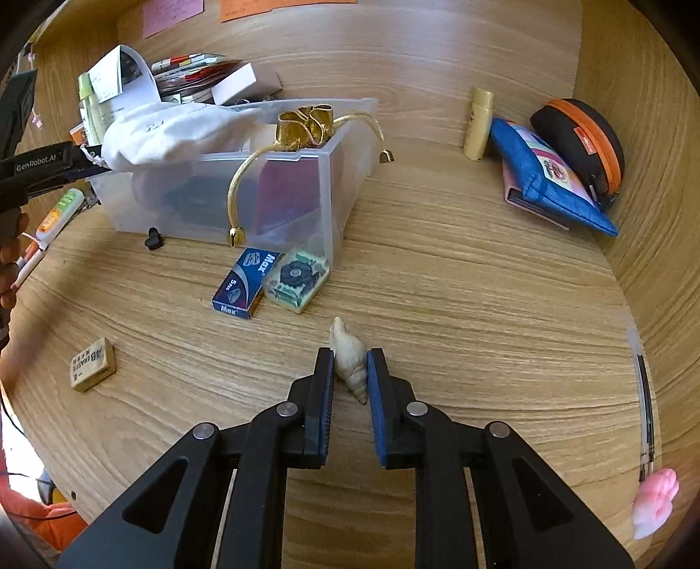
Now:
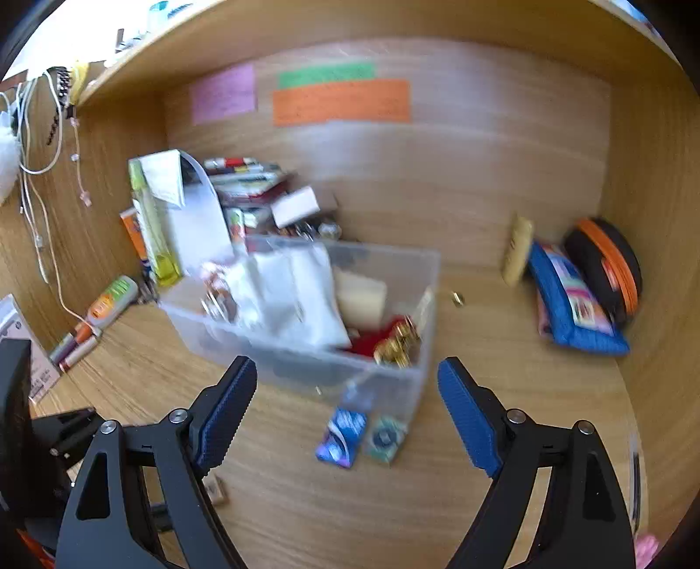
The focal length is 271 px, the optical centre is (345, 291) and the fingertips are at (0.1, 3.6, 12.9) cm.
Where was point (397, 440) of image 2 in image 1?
[313, 276]
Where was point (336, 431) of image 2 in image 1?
[239, 272]
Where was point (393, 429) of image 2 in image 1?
[309, 263]
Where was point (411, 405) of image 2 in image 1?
[330, 227]
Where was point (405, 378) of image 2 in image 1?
[302, 163]
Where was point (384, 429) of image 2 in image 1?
[296, 262]
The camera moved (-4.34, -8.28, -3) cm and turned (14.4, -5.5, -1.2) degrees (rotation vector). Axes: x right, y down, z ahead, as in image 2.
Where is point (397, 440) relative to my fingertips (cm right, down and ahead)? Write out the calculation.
Same point in image 1: (313, 276)
Lens distortion: too large to triangulate
Depth ~ 18.0 cm
Right of the camera ~ 4.0 cm
Down from the camera ~ 11.3 cm
Offset = (right, down, depth) - fingertips = (4.0, 11.3, 18.0) - (0.1, 3.6, 12.9) = (3.9, 7.7, 5.1) cm
Between the fingers? no
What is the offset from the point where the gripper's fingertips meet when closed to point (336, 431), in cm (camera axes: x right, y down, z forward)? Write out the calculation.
Same point in image 1: (239, 272)
Lens distortion: too large to triangulate
Depth ~ 19.4 cm
Right of the camera ~ -0.7 cm
Down from the camera ~ 11.1 cm
Offset = (right, down, depth) - fingertips = (-0.7, 11.1, 19.4) - (0.1, 3.6, 12.9) = (-0.8, 7.5, 6.5) cm
Between the fingers? no
